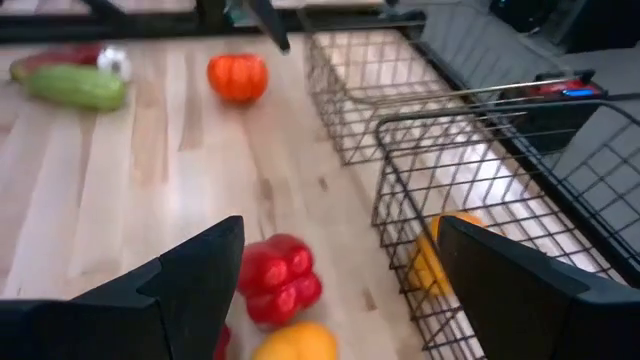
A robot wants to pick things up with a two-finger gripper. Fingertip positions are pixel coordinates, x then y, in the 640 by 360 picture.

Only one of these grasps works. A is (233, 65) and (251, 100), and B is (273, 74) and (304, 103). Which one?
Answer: A

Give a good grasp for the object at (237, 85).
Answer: [[205, 79], [271, 83]]

